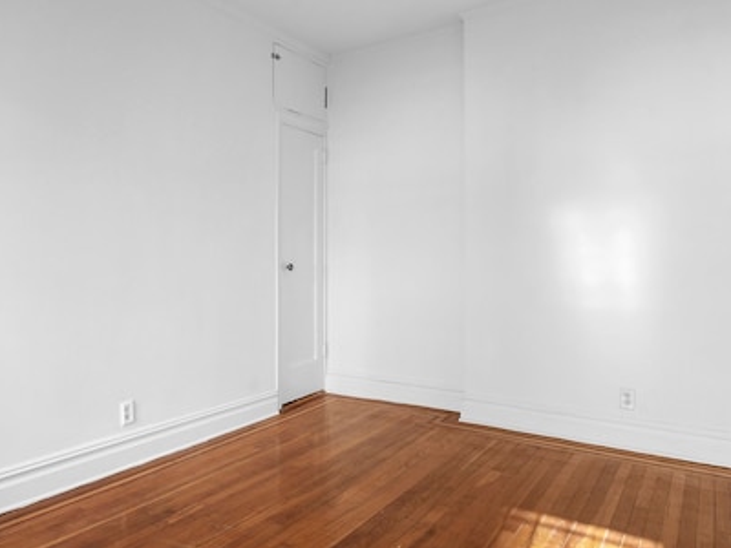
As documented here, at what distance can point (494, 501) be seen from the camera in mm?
2751

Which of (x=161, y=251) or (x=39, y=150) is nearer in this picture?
(x=39, y=150)

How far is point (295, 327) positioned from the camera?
437 cm

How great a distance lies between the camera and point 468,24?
13.2 ft

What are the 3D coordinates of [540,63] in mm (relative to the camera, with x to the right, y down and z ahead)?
(1053, -1306, 3796)

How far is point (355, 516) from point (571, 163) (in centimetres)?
243

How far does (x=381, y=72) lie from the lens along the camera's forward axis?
177 inches

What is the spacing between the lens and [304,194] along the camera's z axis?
445 centimetres

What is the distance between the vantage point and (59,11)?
8.39 ft

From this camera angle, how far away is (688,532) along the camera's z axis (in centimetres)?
255

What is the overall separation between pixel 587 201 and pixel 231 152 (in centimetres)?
218

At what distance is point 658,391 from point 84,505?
121 inches

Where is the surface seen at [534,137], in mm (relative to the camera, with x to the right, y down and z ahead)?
(1027, -849, 3823)

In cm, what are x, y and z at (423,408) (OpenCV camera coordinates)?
(39, 97, 433)

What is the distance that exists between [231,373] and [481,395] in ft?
5.39

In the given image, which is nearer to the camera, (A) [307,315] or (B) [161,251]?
(B) [161,251]

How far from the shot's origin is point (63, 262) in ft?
8.46

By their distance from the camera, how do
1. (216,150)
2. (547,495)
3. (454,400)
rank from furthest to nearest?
1. (454,400)
2. (216,150)
3. (547,495)

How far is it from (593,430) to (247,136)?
279 centimetres

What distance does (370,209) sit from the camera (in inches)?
180

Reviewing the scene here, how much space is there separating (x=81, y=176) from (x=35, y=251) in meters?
0.44

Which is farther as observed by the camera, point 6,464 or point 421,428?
point 421,428

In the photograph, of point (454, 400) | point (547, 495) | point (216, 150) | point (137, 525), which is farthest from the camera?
point (454, 400)
